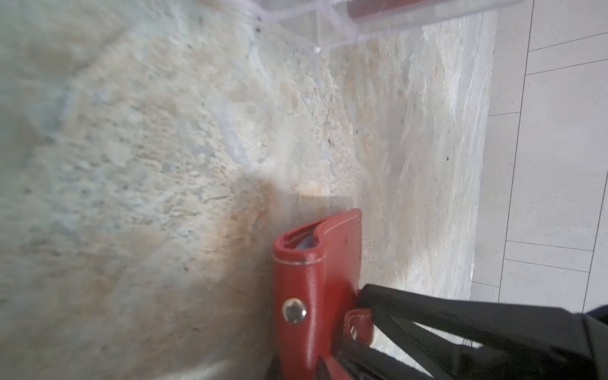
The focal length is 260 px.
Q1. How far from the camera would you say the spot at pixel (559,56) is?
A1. 520 mm

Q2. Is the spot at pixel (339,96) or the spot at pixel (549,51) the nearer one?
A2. the spot at pixel (339,96)

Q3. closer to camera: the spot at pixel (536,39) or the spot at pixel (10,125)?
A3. the spot at pixel (10,125)

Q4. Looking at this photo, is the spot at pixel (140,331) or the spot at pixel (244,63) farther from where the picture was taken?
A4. the spot at pixel (244,63)

